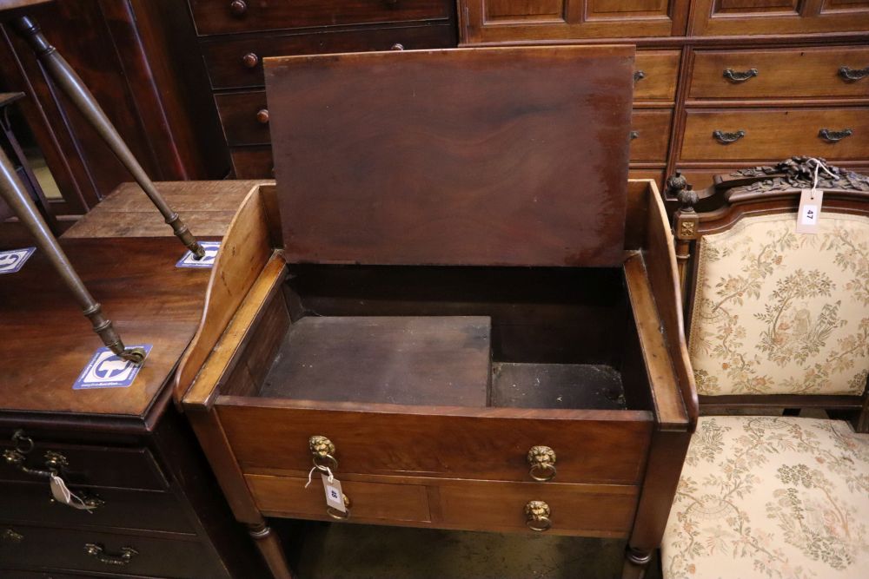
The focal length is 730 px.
Q: Which of these two is further from the camera: the point at (341, 311), the open hinged lid located at (453, 155)?
A: The point at (341, 311) is more distant.
Q: Which of these is closer to the viewer: the point at (135, 410) or the point at (335, 333)?
A: Going with the point at (135, 410).
Q: 0.77 m: is the point at (845, 265) farther than that from the camera? Return a boolean.
A: true
Q: What is the direct line distance between the open hinged lid located at (453, 155) and the point at (135, 410)?
A: Straight line: 0.602 m.
Q: If I drew a straight line from the point at (335, 333) to the point at (341, 311), how long would it be?
A: About 0.065 m apart.
